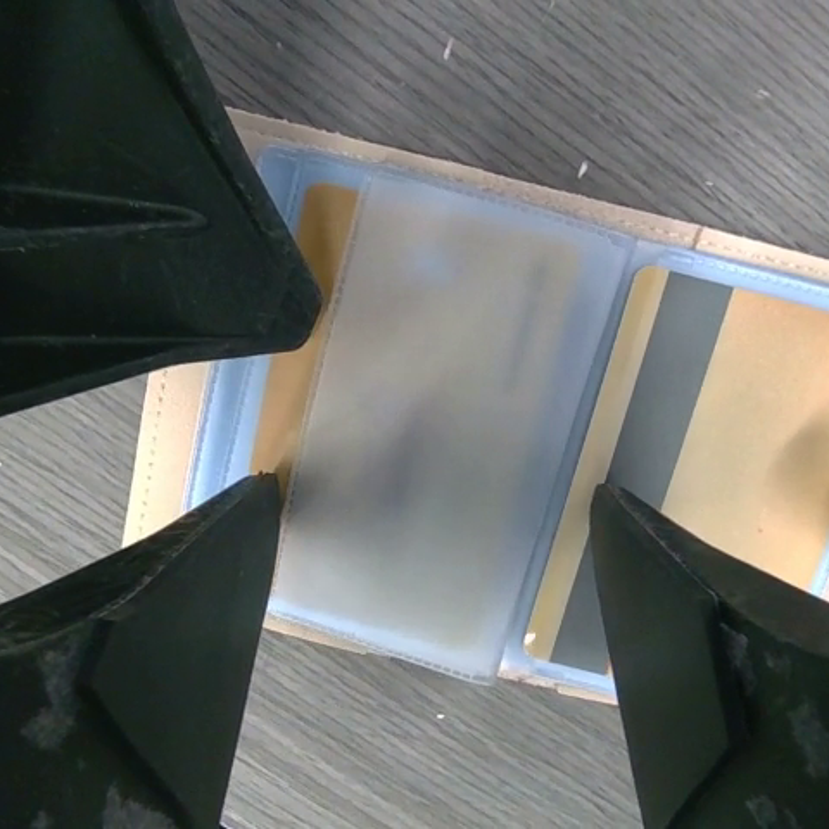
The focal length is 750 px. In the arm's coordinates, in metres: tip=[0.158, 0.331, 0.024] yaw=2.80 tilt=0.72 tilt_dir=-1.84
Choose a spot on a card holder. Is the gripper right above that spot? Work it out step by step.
Card holder: pixel (569, 344)
Where the gripper would land: (430, 490)
Gap right in the picture ≈ 0.027 m
Gap up in the picture ≈ 0.031 m
Picture right, in the arm's axes = (cos(yaw), sin(yaw)) = (cos(2.80), sin(2.80)) = (-0.942, 0.335)
Picture up, in the arm's axes = (-sin(yaw), cos(yaw)) = (-0.335, -0.942)
Move = gap right × picture right + gap up × picture up = 0.027 × (-0.942, 0.335) + 0.031 × (-0.335, -0.942) = (-0.036, -0.020) m
New position = tip + move = (0.158, 0.331) + (-0.036, -0.020) = (0.122, 0.311) m
Distance to move = √((-0.036)² + (-0.020)²) = 0.041 m
Lined up (within 0.02 m)? 0.041 ≥ 0.02, so no
